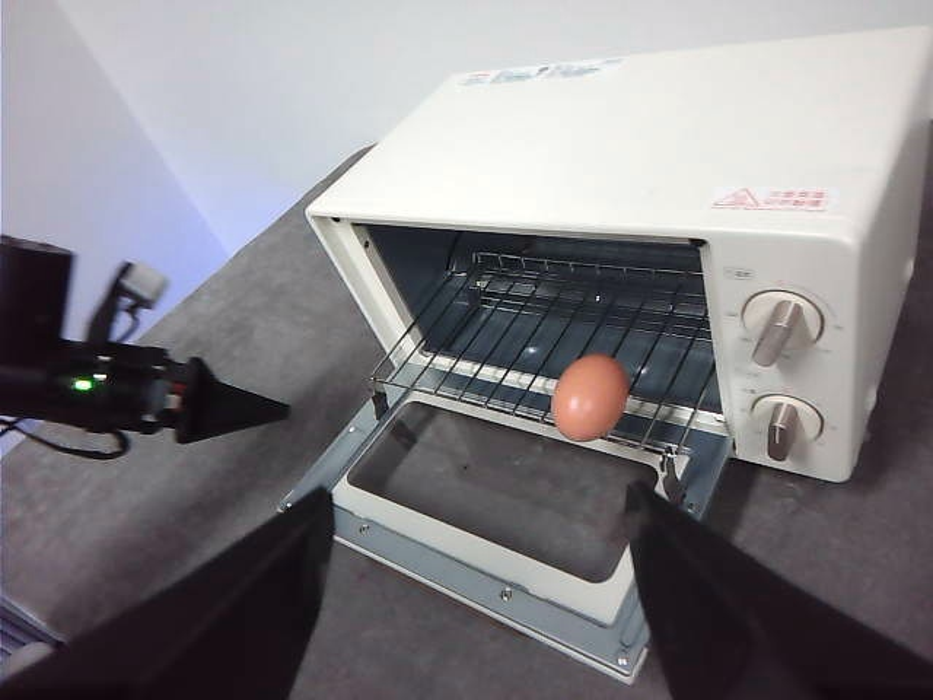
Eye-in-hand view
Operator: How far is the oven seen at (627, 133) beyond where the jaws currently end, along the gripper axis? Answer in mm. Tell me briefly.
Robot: Approximately 310 mm.
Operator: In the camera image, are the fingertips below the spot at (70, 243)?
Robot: Yes.
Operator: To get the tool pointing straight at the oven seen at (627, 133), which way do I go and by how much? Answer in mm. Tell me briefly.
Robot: Roughly 89 mm to the right and 49 mm up.
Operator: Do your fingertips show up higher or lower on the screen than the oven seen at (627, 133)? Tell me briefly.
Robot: The fingertips are lower in the camera image.
